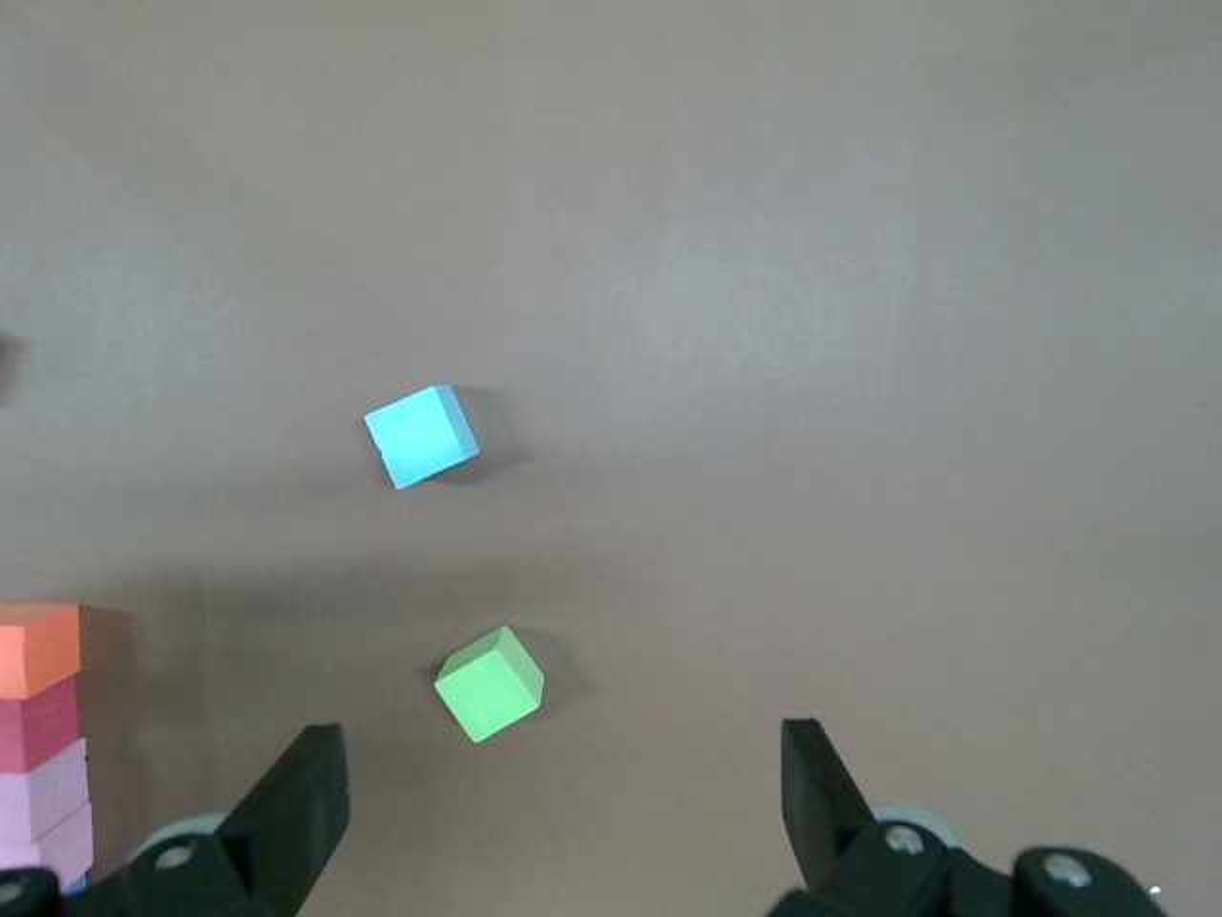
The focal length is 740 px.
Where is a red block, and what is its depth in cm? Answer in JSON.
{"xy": [41, 726], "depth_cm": 58.6}
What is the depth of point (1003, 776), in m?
0.649
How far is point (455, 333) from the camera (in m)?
0.605
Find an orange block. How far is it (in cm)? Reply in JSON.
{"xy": [41, 635], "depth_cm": 58.6}
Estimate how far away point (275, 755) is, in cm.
64.5
